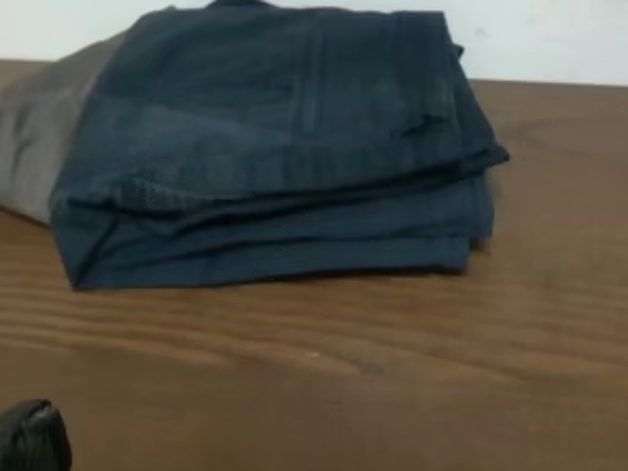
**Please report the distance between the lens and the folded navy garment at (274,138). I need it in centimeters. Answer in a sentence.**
The picture puts the folded navy garment at (274,138) at a depth of 40.3 centimetres.

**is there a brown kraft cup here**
nope

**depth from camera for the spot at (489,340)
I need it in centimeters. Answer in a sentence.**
The spot at (489,340) is at a depth of 33.6 centimetres.

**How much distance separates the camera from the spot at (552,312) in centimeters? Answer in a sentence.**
The range from the camera to the spot at (552,312) is 34.9 centimetres.

